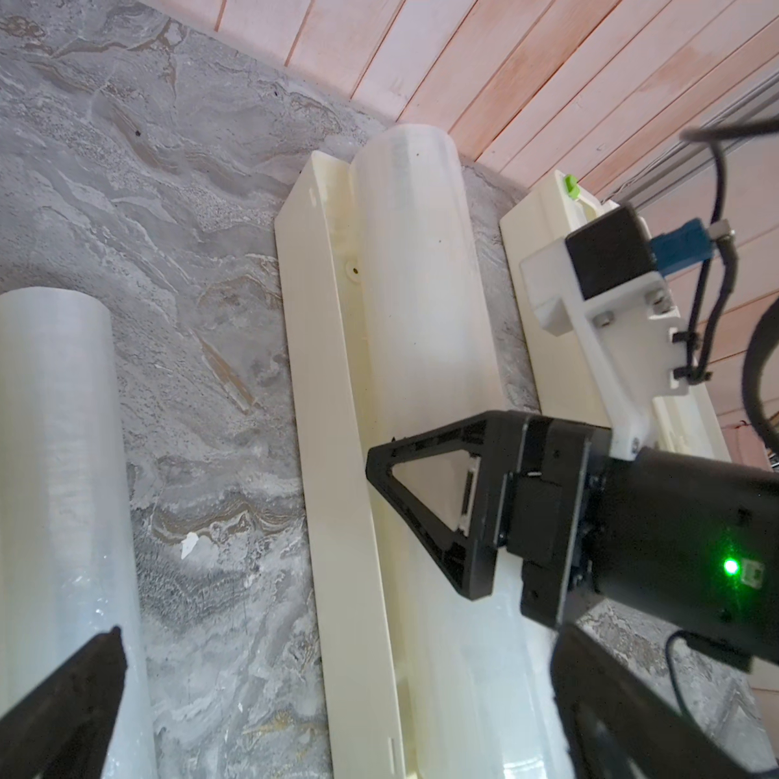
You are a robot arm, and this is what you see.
the loose roll at (61, 437) from gripper fingertips: 138 mm.
